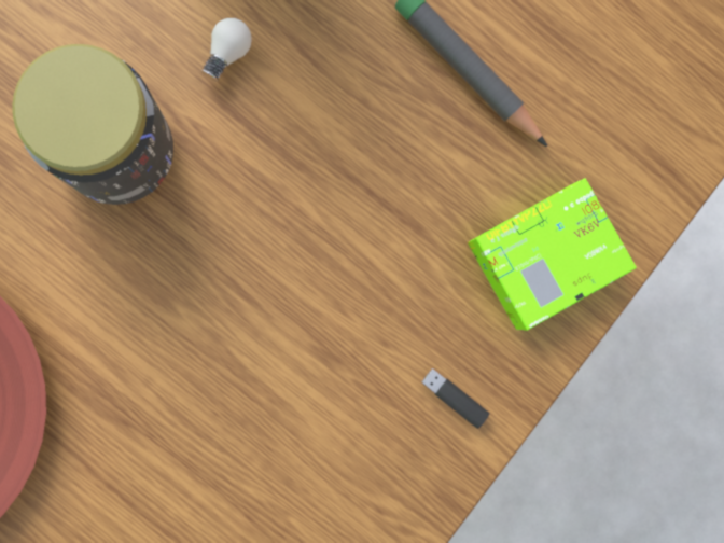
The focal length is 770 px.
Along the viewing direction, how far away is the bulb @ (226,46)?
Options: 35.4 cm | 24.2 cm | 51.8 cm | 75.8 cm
51.8 cm
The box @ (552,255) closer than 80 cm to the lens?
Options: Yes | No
Yes
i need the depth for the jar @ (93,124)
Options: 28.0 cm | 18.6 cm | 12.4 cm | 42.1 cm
42.1 cm
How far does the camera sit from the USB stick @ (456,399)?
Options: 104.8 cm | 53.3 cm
53.3 cm
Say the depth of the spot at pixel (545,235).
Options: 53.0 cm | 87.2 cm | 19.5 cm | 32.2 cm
53.0 cm
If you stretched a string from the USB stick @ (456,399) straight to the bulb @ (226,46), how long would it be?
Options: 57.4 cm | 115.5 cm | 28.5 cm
28.5 cm
